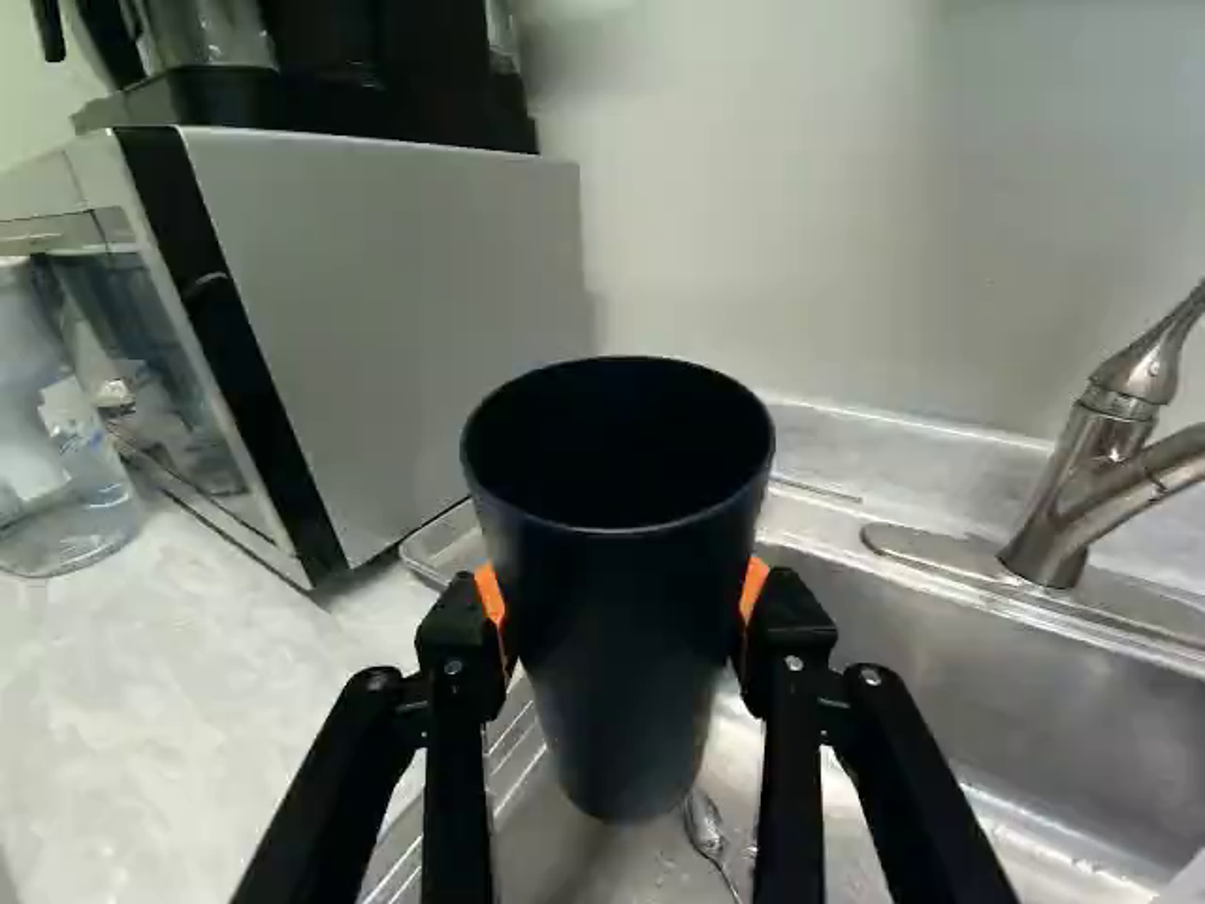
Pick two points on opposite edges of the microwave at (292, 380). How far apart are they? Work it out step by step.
Real span ~ 29.6 cm
Endpoints: (286, 576), (301, 134)
Span in the image = sqrt((301 - 286)**2 + (576 - 134)**2) = 442 px
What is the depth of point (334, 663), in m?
0.32
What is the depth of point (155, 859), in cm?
21.4
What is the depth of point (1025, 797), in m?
0.37
